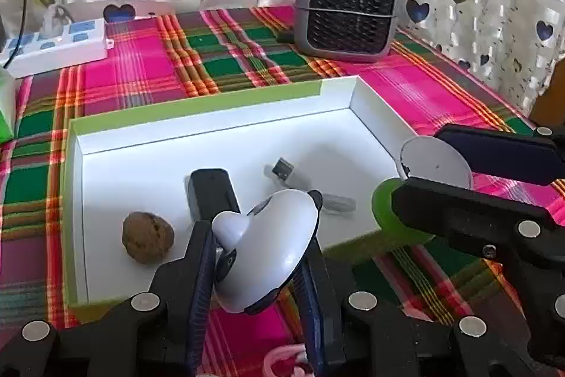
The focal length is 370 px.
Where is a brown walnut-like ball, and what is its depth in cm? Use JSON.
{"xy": [148, 235], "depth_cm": 18.6}
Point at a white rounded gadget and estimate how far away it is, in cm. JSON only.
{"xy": [270, 240], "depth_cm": 9.8}
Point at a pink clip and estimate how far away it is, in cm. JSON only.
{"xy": [284, 373], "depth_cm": 14.4}
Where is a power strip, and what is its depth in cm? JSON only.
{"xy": [56, 44], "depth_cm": 36.8}
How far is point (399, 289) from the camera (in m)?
0.191
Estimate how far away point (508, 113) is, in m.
0.353
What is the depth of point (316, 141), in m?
0.290
